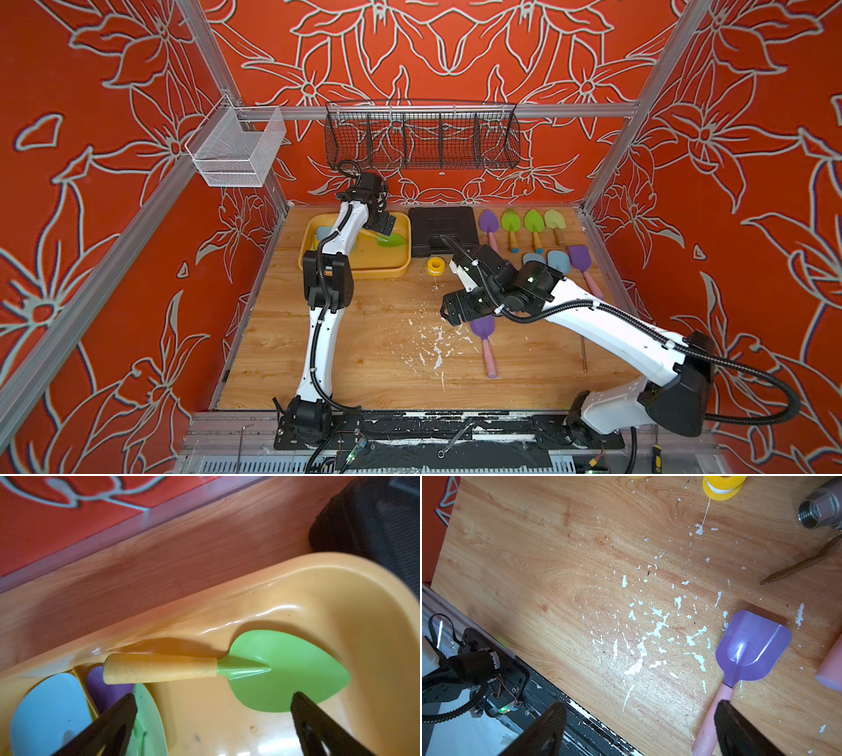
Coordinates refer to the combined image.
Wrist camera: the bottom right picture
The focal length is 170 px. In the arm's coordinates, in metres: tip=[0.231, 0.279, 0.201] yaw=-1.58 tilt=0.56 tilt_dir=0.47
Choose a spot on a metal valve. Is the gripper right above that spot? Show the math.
Metal valve: pixel (839, 502)
Going straight down, the gripper lands at: (674, 650)
Error right in the image: about 0.180 m
Error up in the image: about 0.166 m
Image right, in the arm's axes = (cos(yaw), sin(yaw)) = (cos(-1.58), sin(-1.58)) = (-0.009, -1.000)
Image up, in the arm's axes = (-sin(yaw), cos(yaw)) = (1.000, -0.009)
Move = error right * image right + error up * image up = 0.180 * (-0.009, -1.000) + 0.166 * (1.000, -0.009) = (0.164, -0.181) m
Goal = tip + move = (0.231, 0.279) + (0.164, -0.181) = (0.395, 0.098) m
Distance to move = sqrt(0.164^2 + (-0.181)^2) = 0.244 m
Lined up (within 0.02 m)? 0.244 >= 0.02, so no
